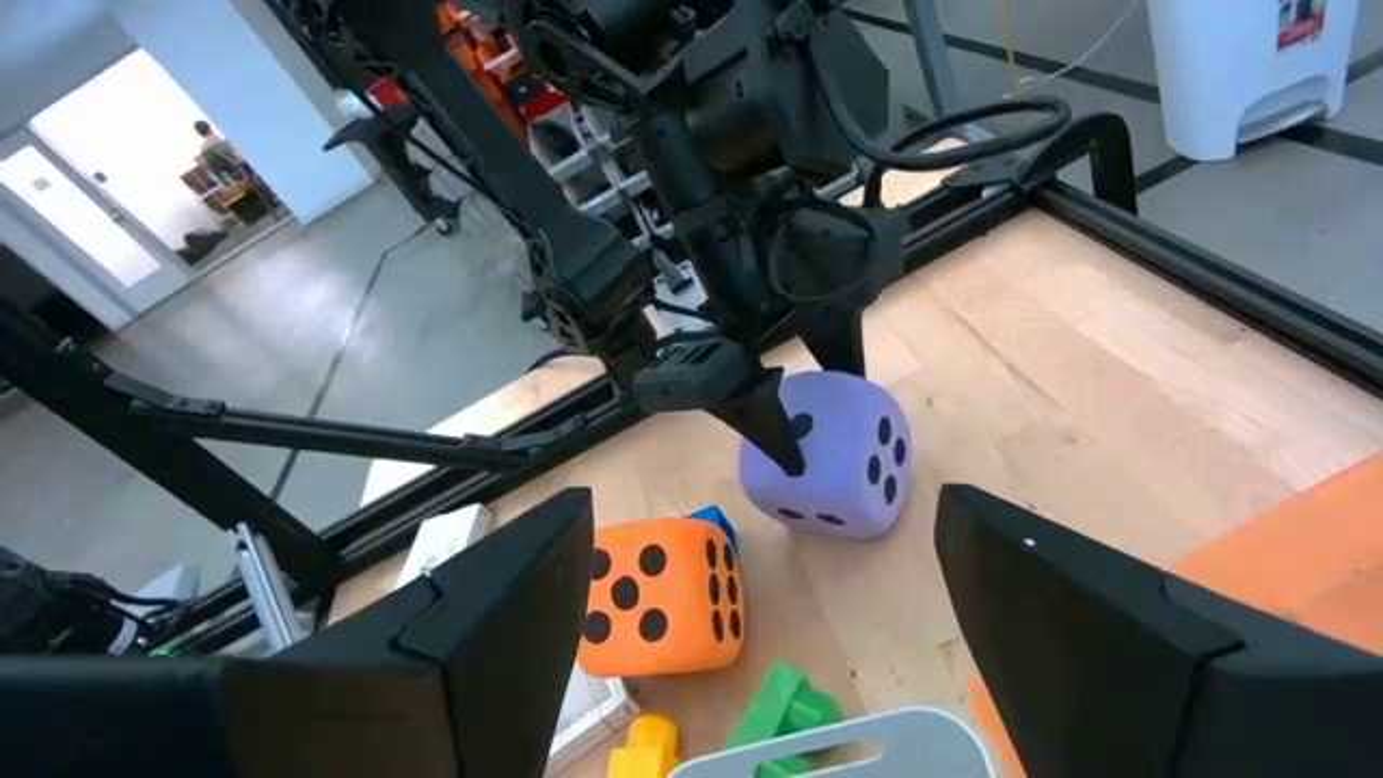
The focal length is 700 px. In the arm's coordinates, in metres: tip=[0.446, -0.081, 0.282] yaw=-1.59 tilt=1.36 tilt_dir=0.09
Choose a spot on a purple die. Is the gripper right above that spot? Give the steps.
Purple die: pixel (843, 500)
Going straight down, the gripper lands: below the image
Gap right in the image ~ -0.019 m
Gap up in the image ~ 0.201 m
Image right, in the arm's axes = (cos(yaw), sin(yaw)) = (cos(-1.59), sin(-1.59)) = (-0.019, -1.000)
Image up, in the arm's axes = (-sin(yaw), cos(yaw)) = (1.000, -0.019)
Move = gap right * image right + gap up * image up = -0.019 * (-0.019, -1.000) + 0.201 * (1.000, -0.019) = (0.201, 0.015) m
Target = tip + move = (0.446, -0.081) + (0.201, 0.015) = (0.647, -0.066) m
Length of the move = sqrt(0.201**2 + 0.015**2) = 0.202 m
Lined up (within 0.02 m)? 0.202 >= 0.02, so no
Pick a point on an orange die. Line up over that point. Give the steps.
Orange die: pixel (664, 606)
Going straight down, the gripper lands: below the image
Gap right in the image ~ -0.120 m
Gap up in the image ~ 0.156 m
Image right, in the arm's axes = (cos(yaw), sin(yaw)) = (cos(-1.59), sin(-1.59)) = (-0.019, -1.000)
Image up, in the arm's axes = (-sin(yaw), cos(yaw)) = (1.000, -0.019)
Move = gap right * image right + gap up * image up = -0.120 * (-0.019, -1.000) + 0.156 * (1.000, -0.019) = (0.158, 0.117) m
Target = tip + move = (0.446, -0.081) + (0.158, 0.117) = (0.604, 0.036) m
Length of the move = sqrt(0.158**2 + 0.117**2) = 0.197 m
Lined up already (within 0.02 m)? 0.197 >= 0.02, so no
